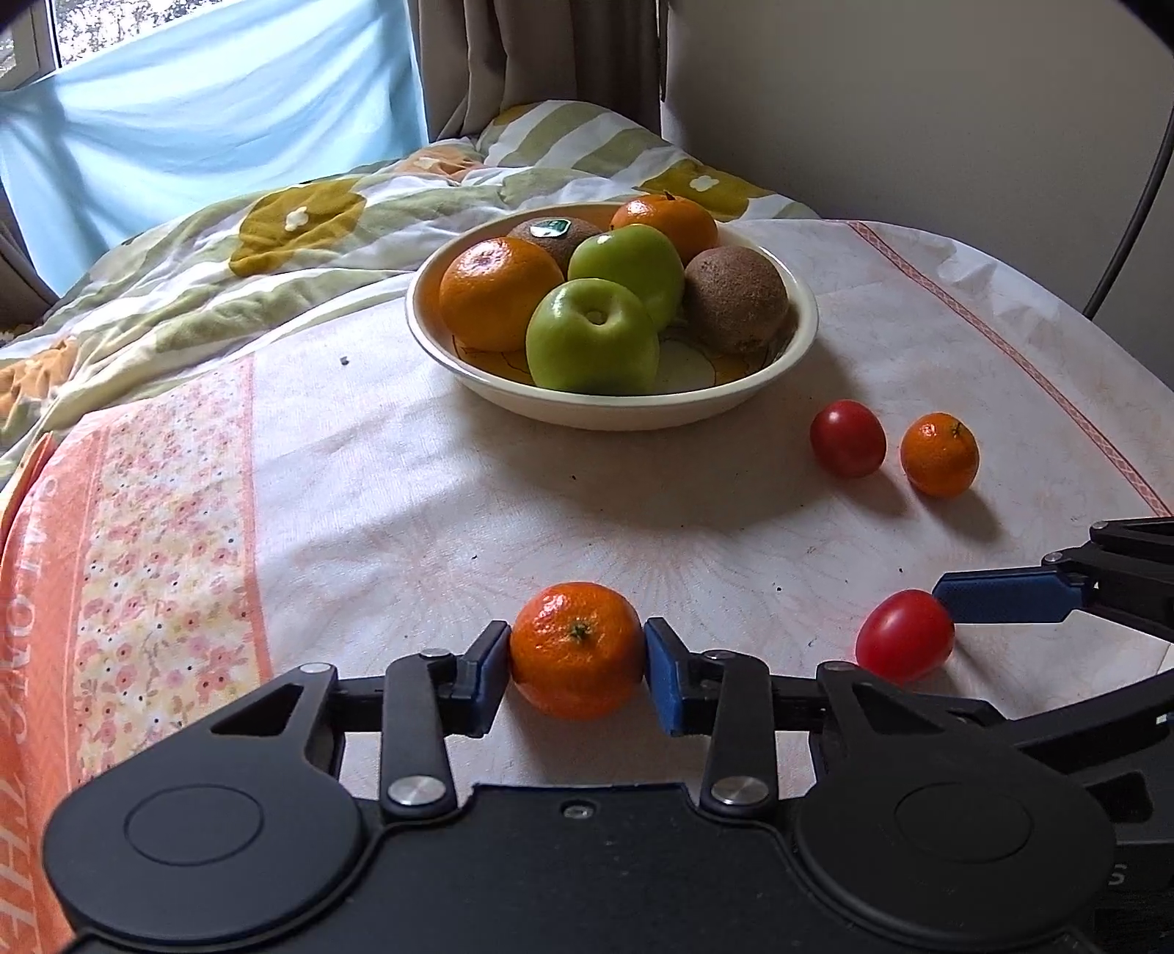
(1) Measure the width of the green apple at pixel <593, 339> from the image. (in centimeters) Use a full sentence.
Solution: Edge to edge, the green apple at pixel <593, 339> spans 5.0 cm.
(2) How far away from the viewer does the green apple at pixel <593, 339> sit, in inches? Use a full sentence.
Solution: The camera is separated from the green apple at pixel <593, 339> by 7.5 in.
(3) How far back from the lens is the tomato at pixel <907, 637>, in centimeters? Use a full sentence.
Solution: From the lens, the tomato at pixel <907, 637> is about 14.6 cm away.
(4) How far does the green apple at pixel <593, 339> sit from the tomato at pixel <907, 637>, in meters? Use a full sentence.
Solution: Taking depth into account, the tomato at pixel <907, 637> and the green apple at pixel <593, 339> are 0.148 m apart.
